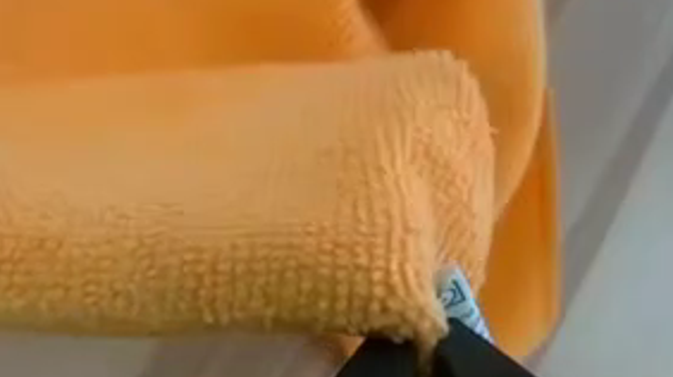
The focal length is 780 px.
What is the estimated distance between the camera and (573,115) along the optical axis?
0.251 meters

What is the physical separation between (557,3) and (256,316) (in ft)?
0.598

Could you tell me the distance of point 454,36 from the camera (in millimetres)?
187

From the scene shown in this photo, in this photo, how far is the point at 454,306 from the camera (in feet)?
0.348

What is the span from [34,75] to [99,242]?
0.266ft

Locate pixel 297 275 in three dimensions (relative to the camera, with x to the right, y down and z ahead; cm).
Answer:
(-0.5, 1.1, 10.1)

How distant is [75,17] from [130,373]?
8.7 centimetres

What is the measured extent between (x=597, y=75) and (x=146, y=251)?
18.9cm

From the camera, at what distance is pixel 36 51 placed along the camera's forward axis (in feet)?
0.588

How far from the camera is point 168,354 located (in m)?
0.195

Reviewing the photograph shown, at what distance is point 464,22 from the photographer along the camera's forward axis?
18.5 centimetres

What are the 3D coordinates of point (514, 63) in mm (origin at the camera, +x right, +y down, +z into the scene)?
(42, -30, 184)

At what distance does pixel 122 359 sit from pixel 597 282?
5.99 inches

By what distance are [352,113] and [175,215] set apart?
0.108 ft

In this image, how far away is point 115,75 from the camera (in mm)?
177

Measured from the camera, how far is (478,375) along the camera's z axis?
0.085m

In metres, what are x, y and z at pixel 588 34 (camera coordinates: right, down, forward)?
(0.082, -0.050, 0.254)

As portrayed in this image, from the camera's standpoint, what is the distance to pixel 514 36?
185 millimetres
